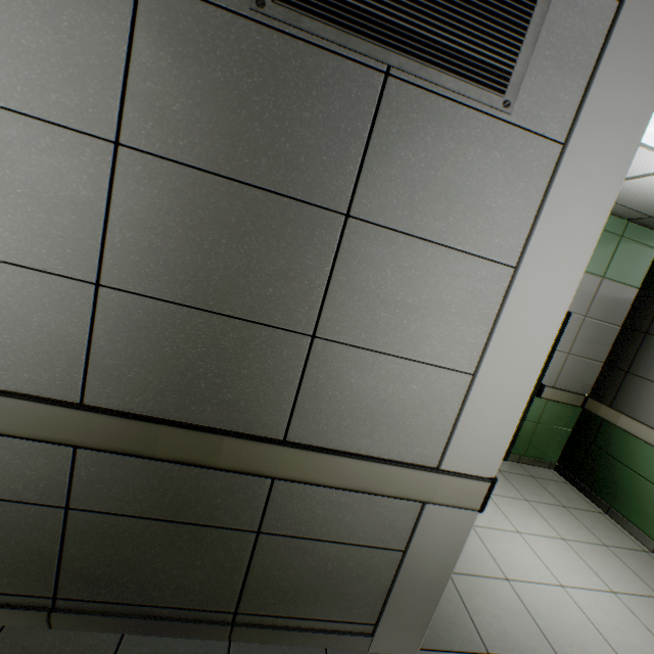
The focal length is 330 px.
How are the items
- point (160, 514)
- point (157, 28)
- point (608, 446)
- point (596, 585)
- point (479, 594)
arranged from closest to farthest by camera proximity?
1. point (157, 28)
2. point (160, 514)
3. point (479, 594)
4. point (596, 585)
5. point (608, 446)

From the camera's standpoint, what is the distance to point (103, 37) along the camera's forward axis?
3.35 feet

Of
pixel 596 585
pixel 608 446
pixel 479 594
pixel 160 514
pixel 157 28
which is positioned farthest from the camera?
pixel 608 446

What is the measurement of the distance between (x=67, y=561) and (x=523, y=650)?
2.59 meters

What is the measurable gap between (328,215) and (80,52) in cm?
92

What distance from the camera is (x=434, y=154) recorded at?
4.00ft

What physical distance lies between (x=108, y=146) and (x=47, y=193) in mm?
263

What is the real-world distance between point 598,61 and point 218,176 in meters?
1.44

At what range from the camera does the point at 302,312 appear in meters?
1.30

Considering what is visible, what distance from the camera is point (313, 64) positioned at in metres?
1.10

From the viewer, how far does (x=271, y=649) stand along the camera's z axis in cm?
165

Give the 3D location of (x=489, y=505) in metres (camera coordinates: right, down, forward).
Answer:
(1.67, 1.82, 3.34)

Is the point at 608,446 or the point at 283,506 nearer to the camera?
the point at 283,506

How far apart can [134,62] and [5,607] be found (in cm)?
227

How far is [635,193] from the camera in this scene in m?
3.09

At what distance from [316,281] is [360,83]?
0.70 meters

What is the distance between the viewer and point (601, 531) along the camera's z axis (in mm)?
3434

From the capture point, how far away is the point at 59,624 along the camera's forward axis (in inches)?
58.9

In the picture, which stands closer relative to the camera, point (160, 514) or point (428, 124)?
point (428, 124)

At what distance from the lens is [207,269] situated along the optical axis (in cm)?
122

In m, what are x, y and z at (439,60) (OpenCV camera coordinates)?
(0.39, -0.93, 1.14)

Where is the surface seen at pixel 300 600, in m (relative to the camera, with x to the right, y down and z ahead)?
(-0.13, 1.38, 1.65)

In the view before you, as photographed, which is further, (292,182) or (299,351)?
(299,351)
